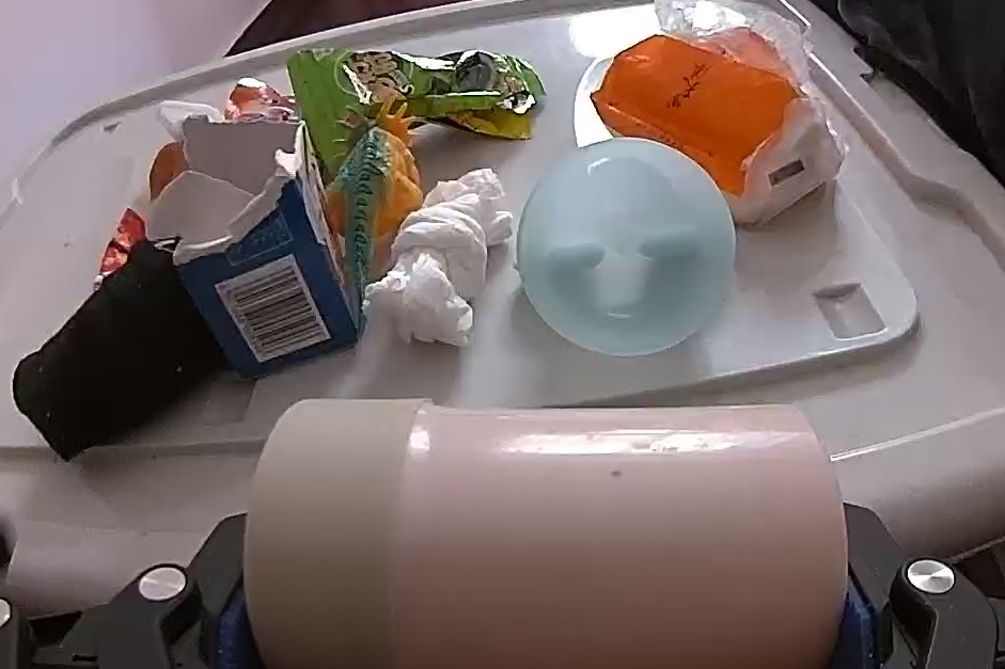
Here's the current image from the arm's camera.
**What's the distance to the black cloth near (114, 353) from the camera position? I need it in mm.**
roughly 190 mm

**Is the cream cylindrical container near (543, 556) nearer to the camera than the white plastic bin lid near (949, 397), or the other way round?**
the cream cylindrical container

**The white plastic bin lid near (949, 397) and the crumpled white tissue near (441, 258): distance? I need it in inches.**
roughly 7.0 in

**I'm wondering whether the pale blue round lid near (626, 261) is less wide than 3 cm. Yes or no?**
no

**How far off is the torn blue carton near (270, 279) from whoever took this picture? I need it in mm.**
roughly 201 mm

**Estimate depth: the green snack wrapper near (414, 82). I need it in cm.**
roughly 31.5 cm

